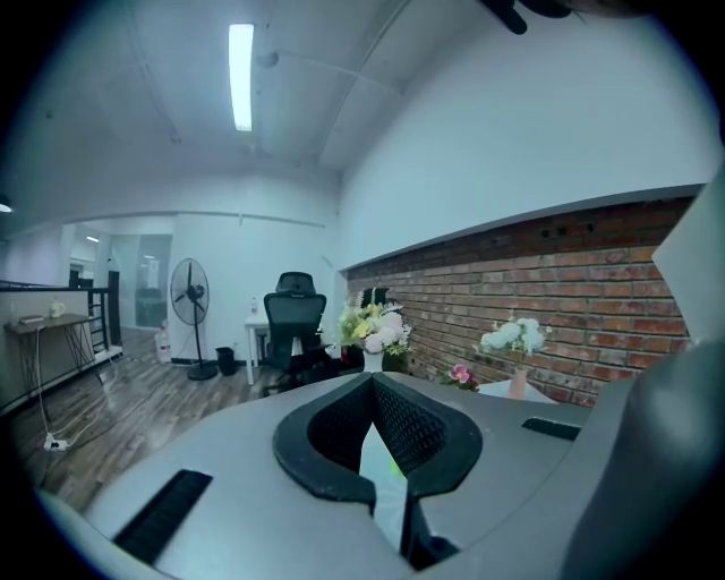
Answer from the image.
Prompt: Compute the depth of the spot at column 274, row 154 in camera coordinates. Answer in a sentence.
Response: Its depth is about 7.0 feet.

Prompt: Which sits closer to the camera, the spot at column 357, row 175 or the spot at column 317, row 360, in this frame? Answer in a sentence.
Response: The spot at column 317, row 360 sits closer.

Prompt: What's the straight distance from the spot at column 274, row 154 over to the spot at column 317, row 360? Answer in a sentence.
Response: It comes to 10.1 feet.

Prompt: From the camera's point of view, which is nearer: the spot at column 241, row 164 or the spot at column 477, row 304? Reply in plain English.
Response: The spot at column 477, row 304, by the look of it.

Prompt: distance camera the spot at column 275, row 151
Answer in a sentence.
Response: I'd estimate 6.8 feet.

